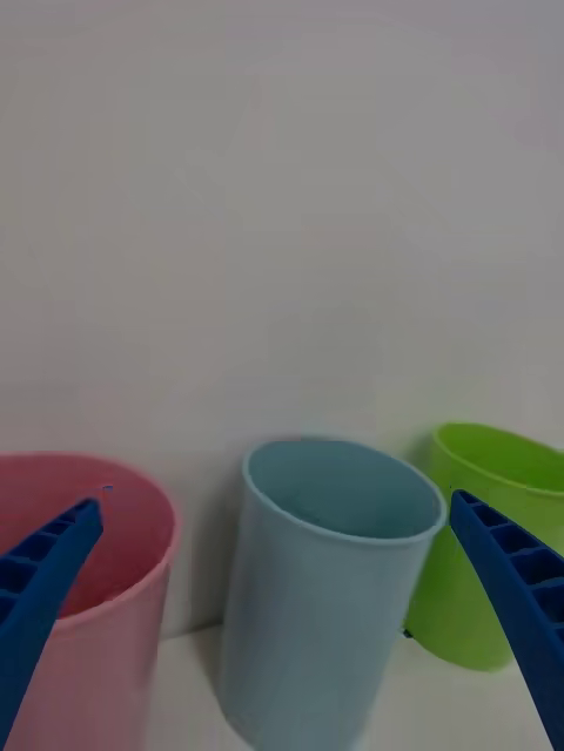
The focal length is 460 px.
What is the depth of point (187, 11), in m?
0.298
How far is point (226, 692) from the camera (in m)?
0.399
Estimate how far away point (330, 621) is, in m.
0.329
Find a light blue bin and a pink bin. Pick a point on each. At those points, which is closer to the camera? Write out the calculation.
Light blue bin: pixel (323, 565), depth ~ 31.3 cm
Pink bin: pixel (105, 587), depth ~ 36.1 cm
Comparison: 31.3 < 36.1
Closer to the camera: light blue bin
